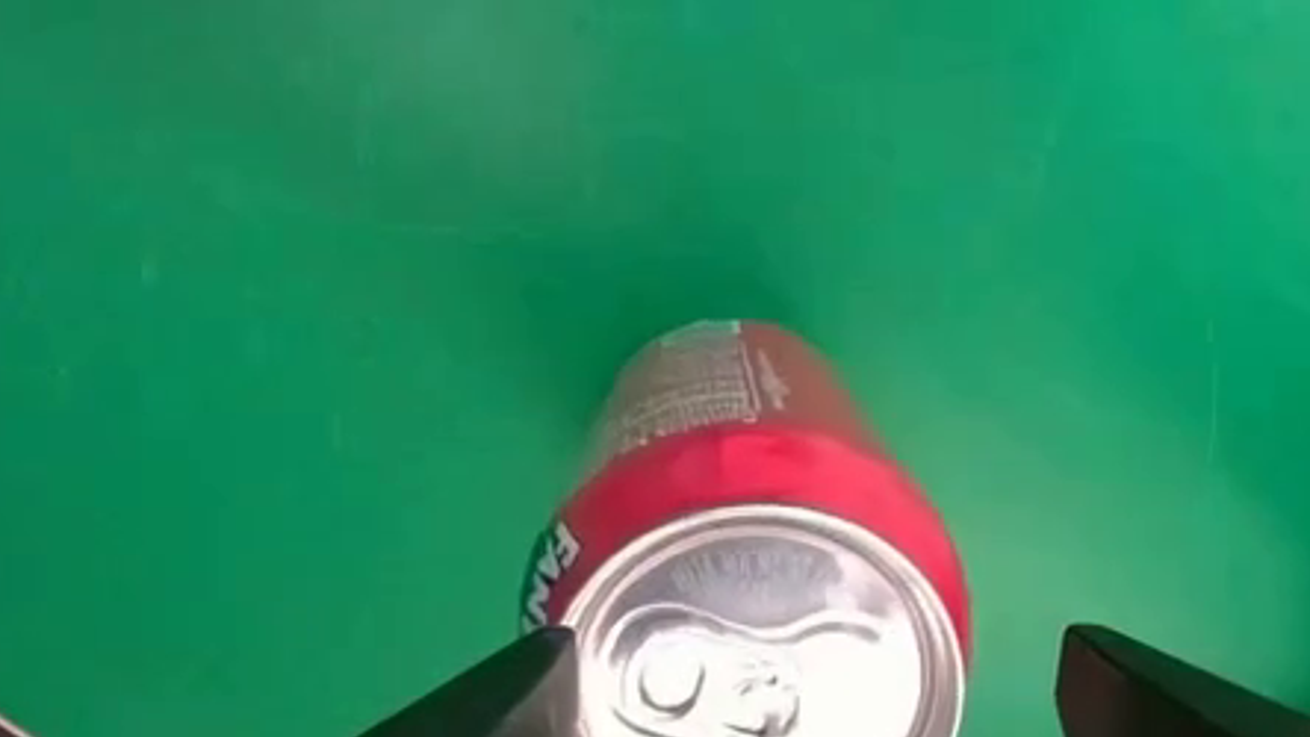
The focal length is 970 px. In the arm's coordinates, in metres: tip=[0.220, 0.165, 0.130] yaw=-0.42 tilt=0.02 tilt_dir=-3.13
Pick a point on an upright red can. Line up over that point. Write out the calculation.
Upright red can: at (756, 626)
Spot straight below the gripper: (832, 617)
Offset right in the picture ~ -0.009 m
Offset up in the picture ~ -0.001 m
Picture right, in the arm's axes = (cos(yaw), sin(yaw)) = (cos(-0.42), sin(-0.42)) = (0.913, -0.408)
Picture up, in the arm's axes = (-sin(yaw), cos(yaw)) = (0.408, 0.913)
Move = offset right * picture right + offset up * picture up = -0.009 * (0.913, -0.408) + (-0.001) * (0.408, 0.913) = (-0.009, 0.003) m
Goal = tip + move = (0.220, 0.165) + (-0.009, 0.003) = (0.211, 0.168) m
Distance to move = sqrt((-0.009)**2 + 0.003**2) = 0.009 m
Lined up to begin with (within 0.02 m)? 0.009 < 0.02, so yes
